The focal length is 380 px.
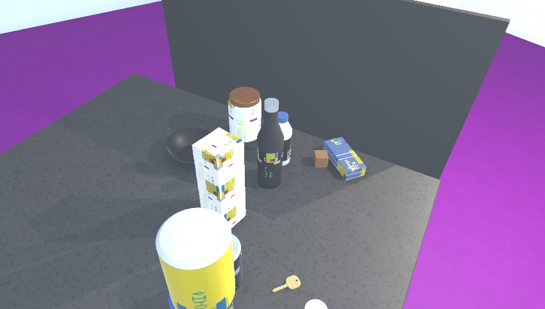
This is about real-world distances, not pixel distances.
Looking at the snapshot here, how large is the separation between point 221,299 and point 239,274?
29.6cm

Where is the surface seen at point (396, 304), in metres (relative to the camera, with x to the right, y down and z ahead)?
(0.230, 0.279, 0.713)

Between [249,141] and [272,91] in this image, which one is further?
[272,91]

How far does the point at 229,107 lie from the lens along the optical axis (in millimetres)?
994

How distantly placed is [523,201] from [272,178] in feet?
5.614

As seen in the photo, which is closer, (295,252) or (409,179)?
(295,252)

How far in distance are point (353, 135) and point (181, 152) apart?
22.45 inches

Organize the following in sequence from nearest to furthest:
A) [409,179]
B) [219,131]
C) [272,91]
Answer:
[219,131], [409,179], [272,91]

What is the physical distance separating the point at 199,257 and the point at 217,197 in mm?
393

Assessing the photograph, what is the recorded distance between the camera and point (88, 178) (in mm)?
933

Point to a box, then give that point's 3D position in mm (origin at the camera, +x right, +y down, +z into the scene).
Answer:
(344,158), at (182, 11, 966)

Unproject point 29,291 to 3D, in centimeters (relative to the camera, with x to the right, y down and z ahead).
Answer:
(-45.2, 25.4, 71.3)

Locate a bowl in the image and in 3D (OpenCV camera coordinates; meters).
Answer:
(184, 143), at (-0.237, -0.028, 1.027)

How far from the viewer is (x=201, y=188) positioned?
2.532ft

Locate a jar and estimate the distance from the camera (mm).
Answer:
(245, 113), 980 mm

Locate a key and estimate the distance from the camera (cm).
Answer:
(290, 284), 73.4 cm

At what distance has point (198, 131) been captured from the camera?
3.392 ft

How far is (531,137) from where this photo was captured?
94.42 inches

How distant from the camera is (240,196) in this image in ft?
2.634

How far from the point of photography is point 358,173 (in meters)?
0.953

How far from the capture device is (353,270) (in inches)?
30.08
